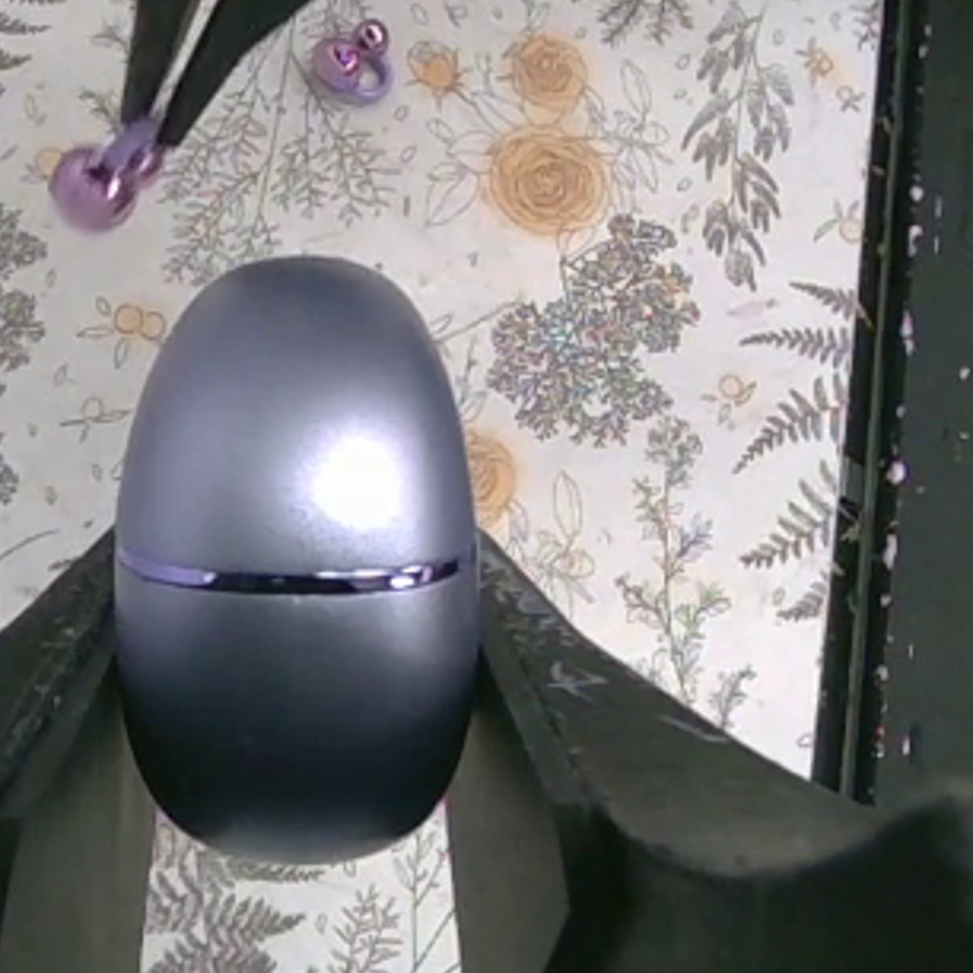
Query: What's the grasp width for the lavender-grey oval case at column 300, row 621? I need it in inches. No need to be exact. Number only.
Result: 1
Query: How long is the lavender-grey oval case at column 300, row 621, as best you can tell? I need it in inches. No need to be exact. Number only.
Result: 2
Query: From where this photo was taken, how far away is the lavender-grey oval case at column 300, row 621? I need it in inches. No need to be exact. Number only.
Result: 4
